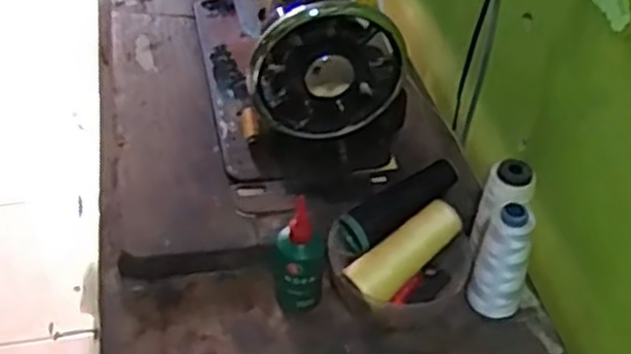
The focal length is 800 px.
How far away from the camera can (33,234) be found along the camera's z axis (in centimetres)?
171.1

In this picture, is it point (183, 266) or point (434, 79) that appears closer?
point (183, 266)

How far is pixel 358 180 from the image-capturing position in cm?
83.6

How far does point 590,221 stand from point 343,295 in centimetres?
22.6

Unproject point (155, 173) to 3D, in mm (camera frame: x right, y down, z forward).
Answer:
(-160, -3, 802)

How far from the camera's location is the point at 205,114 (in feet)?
2.826

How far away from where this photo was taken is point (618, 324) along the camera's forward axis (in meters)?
0.695

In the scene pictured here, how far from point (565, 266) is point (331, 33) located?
0.317 meters

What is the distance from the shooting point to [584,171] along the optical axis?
71.5 centimetres

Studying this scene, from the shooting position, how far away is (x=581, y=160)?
2.352 ft

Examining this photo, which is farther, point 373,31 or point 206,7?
point 206,7

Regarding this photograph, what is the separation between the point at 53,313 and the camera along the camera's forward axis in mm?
1553

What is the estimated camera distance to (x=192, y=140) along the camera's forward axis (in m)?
0.839

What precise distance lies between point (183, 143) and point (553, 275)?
394 millimetres

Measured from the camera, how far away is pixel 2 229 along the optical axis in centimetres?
171.8

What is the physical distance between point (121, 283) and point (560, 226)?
0.411m

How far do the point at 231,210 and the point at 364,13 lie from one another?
23.7 centimetres

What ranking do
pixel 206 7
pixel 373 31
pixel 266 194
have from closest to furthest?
pixel 373 31
pixel 266 194
pixel 206 7

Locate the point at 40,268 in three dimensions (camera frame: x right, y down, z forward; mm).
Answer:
(-562, 186, 1643)

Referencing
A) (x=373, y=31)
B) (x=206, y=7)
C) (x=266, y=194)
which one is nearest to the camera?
(x=373, y=31)

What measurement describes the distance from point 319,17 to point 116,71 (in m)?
0.361

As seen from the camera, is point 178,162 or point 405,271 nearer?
point 405,271

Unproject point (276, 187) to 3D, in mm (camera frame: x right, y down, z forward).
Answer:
(-39, 10, 809)
